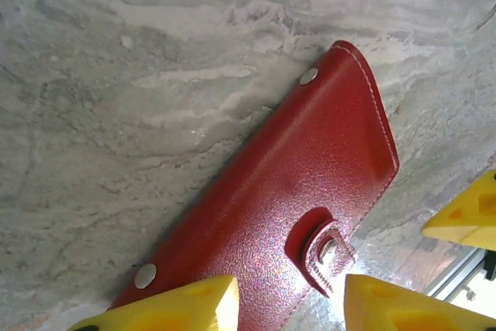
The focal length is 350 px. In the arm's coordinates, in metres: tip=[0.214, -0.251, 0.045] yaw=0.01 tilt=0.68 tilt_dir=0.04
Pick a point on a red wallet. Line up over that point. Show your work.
Red wallet: pixel (275, 221)
Spot straight below the gripper: (248, 253)
Error right in the picture ≈ 0.011 m
Error up in the picture ≈ 0.007 m
Picture right, in the arm's axes = (cos(yaw), sin(yaw)) = (cos(0.01), sin(0.01)) = (1.000, 0.010)
Picture up, in the arm's axes = (-sin(yaw), cos(yaw)) = (-0.010, 1.000)
Move = error right * picture right + error up * picture up = 0.011 * (1.000, 0.010) + 0.007 * (-0.010, 1.000) = (0.011, 0.007) m
Goal = tip + move = (0.214, -0.251) + (0.011, 0.007) = (0.225, -0.244) m
Length of the move = sqrt(0.011^2 + 0.007^2) = 0.013 m
Lined up before the move (within 0.02 m)? 0.013 < 0.02, so yes
